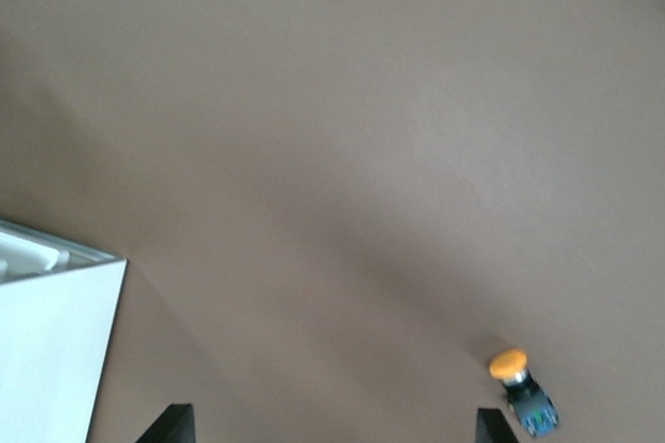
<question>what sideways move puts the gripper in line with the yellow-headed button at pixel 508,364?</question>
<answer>right: 14.6 centimeters</answer>
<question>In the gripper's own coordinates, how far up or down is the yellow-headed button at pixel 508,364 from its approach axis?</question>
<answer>down: 9.0 centimeters</answer>
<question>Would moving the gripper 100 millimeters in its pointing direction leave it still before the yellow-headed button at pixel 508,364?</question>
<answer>yep</answer>
